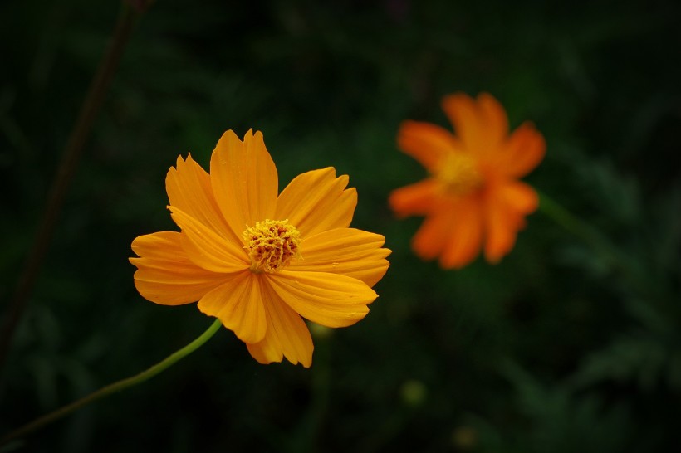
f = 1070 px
Grasp planning: width of the flower disc floret at pixel 271,245? -> Best guess: 0.5 inches.
will need to grip the orange flower at pixel 262,250, how wide is it -> 1.9 inches or so.
What's the straight distance from the flower disc floret at pixel 271,245 over to the yellow-orange petal at pixel 324,296? -> Close to 0.7 inches.
Tell me the distance from the camera to the yellow-orange petal at pixel 324,296. -> The camera is 9.3 inches from the yellow-orange petal at pixel 324,296.
